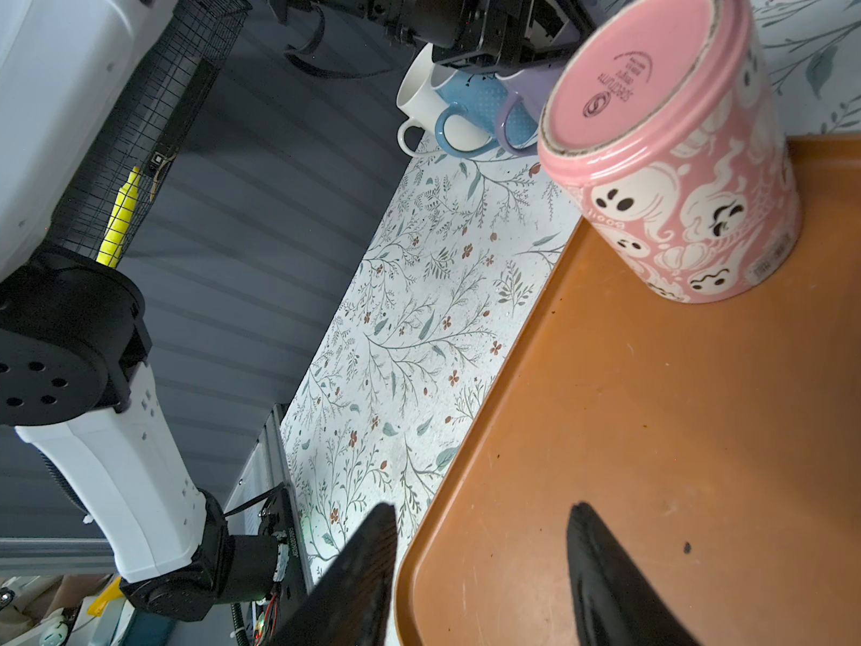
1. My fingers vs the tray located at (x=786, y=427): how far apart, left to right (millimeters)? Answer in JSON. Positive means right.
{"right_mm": 137}
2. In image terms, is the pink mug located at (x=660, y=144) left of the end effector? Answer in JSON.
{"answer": false}
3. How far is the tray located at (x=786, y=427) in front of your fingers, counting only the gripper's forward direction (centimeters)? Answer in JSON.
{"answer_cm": 5.9}
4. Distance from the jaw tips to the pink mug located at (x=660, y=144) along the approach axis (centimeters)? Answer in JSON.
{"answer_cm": 7.3}
